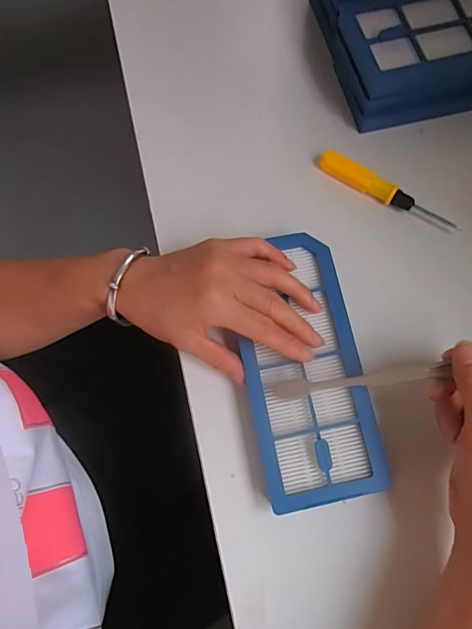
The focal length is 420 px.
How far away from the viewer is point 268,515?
11.56 inches

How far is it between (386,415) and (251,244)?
0.166 metres

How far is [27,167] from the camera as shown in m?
1.299

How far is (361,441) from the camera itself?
0.293m

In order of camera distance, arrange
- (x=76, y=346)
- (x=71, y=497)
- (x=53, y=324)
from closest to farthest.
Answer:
(x=71, y=497) → (x=53, y=324) → (x=76, y=346)

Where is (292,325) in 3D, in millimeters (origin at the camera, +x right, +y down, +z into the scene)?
(43, 9, 306)

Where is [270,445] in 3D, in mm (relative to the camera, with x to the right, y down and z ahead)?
(26, 98, 300)

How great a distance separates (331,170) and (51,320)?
0.890ft

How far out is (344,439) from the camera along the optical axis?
295 mm

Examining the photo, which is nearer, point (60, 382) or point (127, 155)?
point (60, 382)

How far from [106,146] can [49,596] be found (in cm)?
120.2

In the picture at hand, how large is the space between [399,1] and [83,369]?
48.0cm

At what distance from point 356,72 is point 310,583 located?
411 millimetres

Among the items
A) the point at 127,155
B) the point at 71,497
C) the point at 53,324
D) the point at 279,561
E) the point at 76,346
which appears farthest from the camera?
the point at 127,155

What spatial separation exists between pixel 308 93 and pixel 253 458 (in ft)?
1.130

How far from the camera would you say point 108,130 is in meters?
1.239

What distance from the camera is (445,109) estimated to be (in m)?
0.394

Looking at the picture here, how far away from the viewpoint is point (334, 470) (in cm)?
28.9

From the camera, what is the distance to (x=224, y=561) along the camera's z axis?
28.8 centimetres

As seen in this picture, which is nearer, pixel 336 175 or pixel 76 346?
pixel 336 175

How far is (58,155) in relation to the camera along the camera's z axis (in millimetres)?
1294

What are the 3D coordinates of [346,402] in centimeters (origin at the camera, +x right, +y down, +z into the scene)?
(8.2, 6.7, 30.1)

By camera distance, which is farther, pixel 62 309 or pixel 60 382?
pixel 60 382
